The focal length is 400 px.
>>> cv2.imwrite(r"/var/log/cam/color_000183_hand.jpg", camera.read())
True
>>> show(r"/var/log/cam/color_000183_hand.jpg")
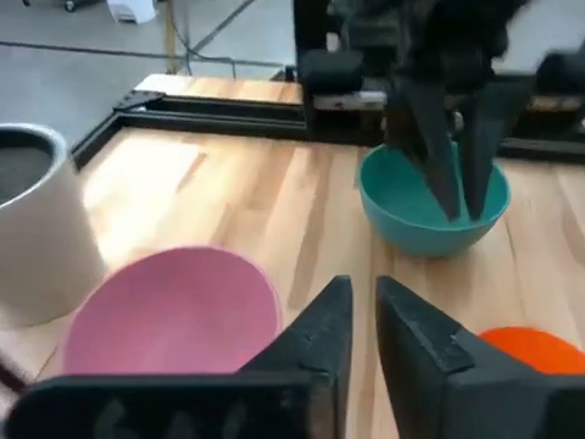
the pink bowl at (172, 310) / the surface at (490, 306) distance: 0.29m
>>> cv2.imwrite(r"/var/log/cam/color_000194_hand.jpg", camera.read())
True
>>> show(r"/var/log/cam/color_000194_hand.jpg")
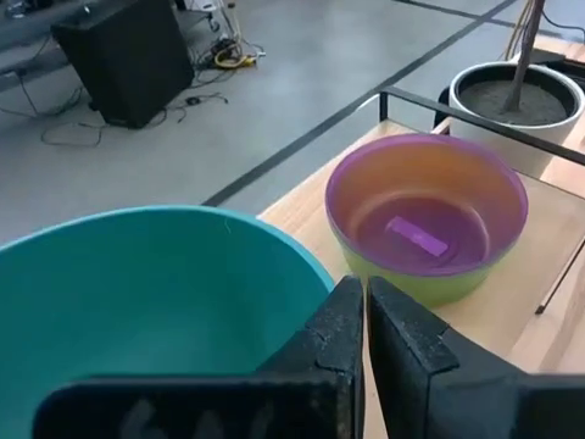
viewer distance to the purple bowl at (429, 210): 0.28m
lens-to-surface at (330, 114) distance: 2.20m
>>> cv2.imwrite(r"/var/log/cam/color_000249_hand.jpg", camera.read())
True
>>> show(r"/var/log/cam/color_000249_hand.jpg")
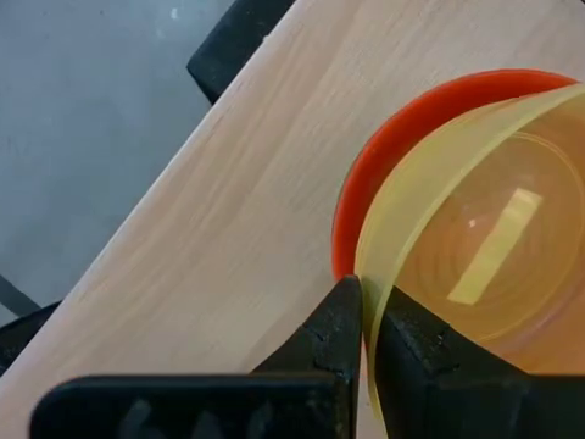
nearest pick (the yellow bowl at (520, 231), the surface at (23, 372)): the yellow bowl at (520, 231)
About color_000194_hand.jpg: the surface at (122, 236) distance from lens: 0.16m
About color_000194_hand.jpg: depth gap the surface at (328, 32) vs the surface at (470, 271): 2.76m
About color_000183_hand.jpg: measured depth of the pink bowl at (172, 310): 0.33m
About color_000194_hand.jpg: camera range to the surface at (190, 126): 2.25m
